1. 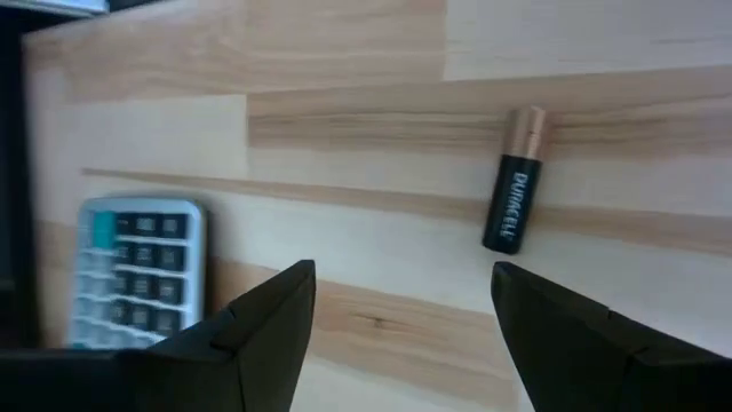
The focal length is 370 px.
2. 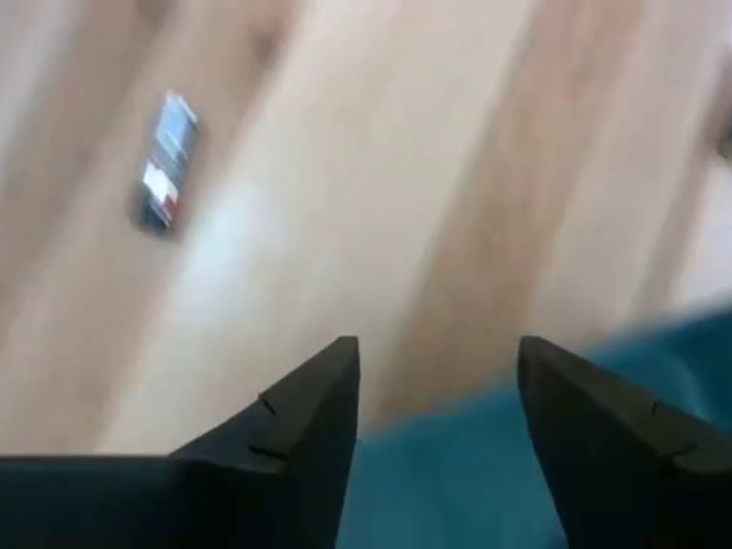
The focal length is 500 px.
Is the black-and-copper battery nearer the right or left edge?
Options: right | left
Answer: left
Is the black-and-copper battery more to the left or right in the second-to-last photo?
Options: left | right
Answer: right
